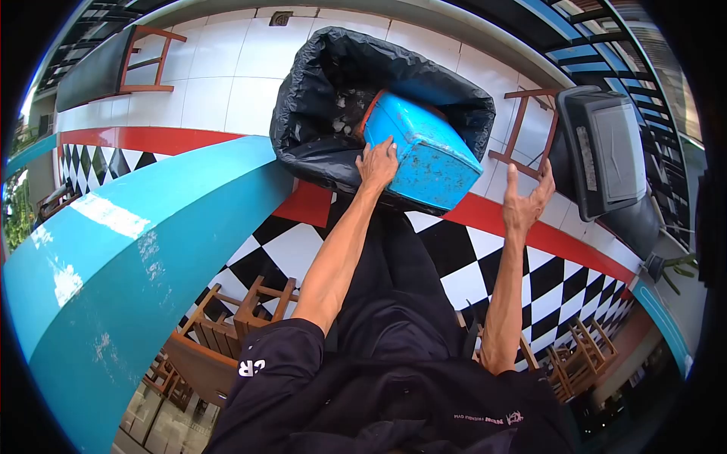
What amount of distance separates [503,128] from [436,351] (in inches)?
48.55

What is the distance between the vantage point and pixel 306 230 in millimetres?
1376

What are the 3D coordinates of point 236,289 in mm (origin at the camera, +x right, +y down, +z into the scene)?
(-991, 492, 1643)

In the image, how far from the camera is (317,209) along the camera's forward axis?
1199 millimetres

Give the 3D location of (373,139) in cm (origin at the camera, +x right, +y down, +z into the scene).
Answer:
(4.1, -26.4, 65.7)

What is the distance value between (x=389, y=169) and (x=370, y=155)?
5.5 cm

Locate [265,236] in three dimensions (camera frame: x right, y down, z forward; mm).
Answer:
(-586, 51, 1373)

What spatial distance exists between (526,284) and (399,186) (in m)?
1.664

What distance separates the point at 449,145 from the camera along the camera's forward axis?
0.479 m

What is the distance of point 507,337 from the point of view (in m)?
0.319

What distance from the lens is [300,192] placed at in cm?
116.0

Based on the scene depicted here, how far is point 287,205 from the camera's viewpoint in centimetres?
108.6

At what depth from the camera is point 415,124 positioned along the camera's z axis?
0.485m

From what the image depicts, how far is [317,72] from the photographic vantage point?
50.8 cm

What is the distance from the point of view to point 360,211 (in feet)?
1.354

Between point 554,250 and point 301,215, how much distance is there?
1.774 meters
